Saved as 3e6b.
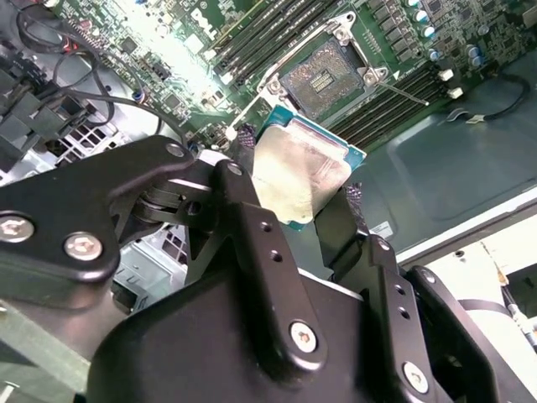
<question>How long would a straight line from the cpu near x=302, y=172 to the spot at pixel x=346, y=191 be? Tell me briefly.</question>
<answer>About 22 mm, straight-line.</answer>
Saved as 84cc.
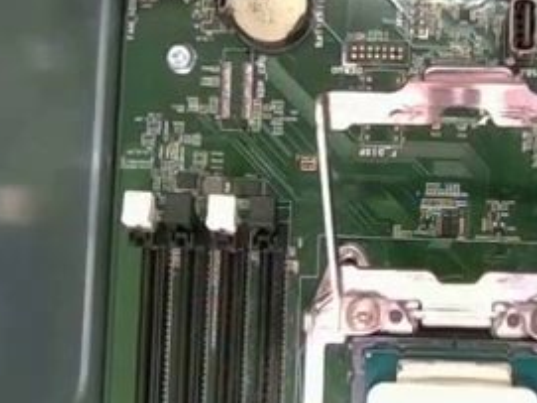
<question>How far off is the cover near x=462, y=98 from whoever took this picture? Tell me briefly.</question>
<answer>153 mm, roughly.</answer>
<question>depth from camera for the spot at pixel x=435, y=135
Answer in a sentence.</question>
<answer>It's about 200 mm away.</answer>
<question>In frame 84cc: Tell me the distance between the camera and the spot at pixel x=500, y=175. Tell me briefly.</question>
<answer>About 197 mm.</answer>
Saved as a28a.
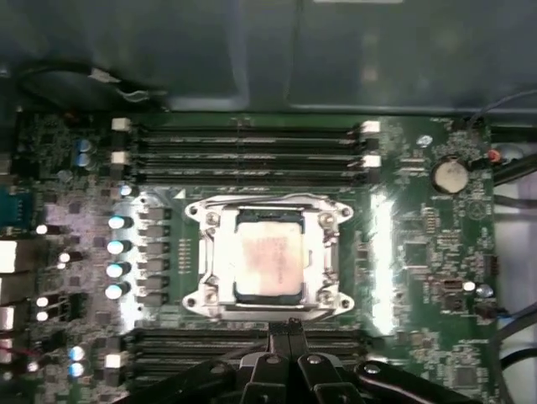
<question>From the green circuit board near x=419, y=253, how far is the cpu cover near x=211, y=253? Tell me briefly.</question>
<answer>Somewhere around 130 mm.</answer>
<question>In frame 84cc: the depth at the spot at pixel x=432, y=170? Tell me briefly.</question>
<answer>Looks like 200 mm.</answer>
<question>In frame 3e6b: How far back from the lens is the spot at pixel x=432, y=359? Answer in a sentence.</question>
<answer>It's 96 mm away.</answer>
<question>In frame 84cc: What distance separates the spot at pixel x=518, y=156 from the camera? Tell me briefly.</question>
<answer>Maybe 196 mm.</answer>
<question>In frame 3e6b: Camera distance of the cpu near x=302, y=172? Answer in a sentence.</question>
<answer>That's 144 mm.</answer>
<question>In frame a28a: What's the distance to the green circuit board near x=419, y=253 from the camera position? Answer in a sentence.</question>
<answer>It's about 207 mm away.</answer>
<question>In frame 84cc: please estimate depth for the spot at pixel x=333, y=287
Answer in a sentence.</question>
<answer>The depth is 198 mm.</answer>
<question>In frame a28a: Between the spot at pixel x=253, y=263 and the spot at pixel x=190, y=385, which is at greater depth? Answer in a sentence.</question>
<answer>The spot at pixel x=253, y=263 is more distant.</answer>
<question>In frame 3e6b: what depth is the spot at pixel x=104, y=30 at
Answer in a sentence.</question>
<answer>I'd say 283 mm.</answer>
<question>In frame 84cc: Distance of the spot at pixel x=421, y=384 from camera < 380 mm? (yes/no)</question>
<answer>yes</answer>
